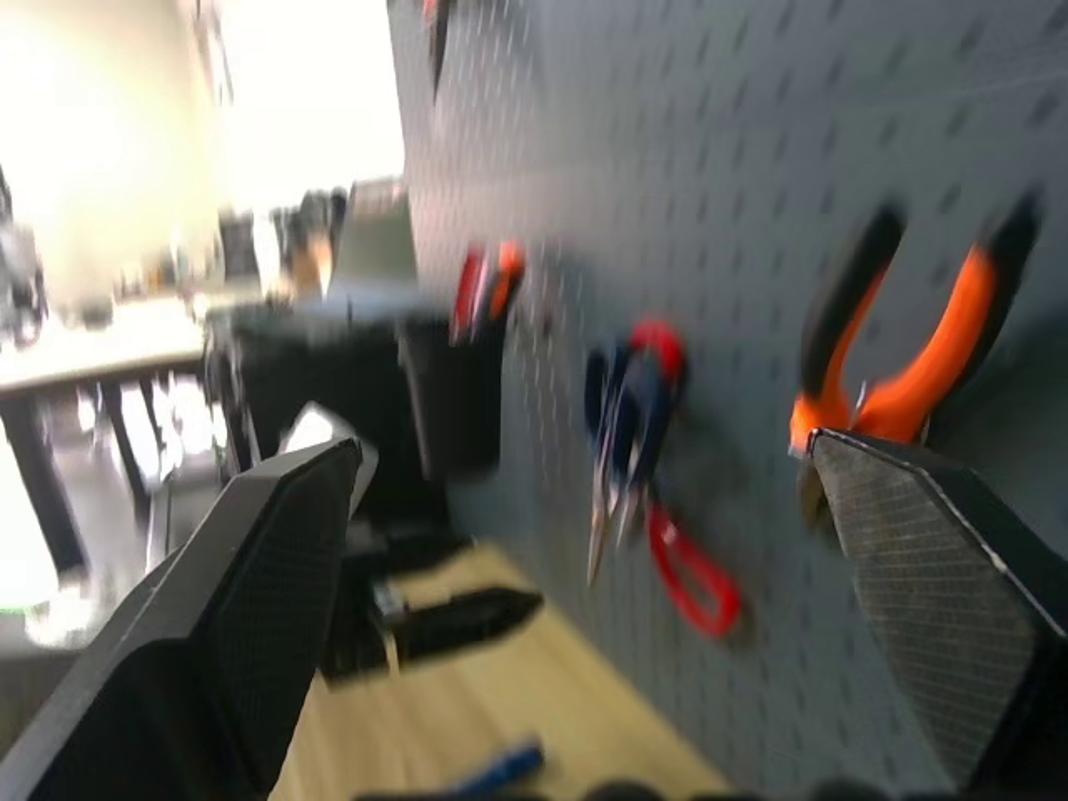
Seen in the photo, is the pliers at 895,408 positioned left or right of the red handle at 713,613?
Right.
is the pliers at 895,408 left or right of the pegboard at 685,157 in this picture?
Right.
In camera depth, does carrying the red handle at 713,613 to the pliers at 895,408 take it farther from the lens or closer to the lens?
Closer.
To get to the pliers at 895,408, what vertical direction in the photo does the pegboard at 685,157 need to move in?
Down.
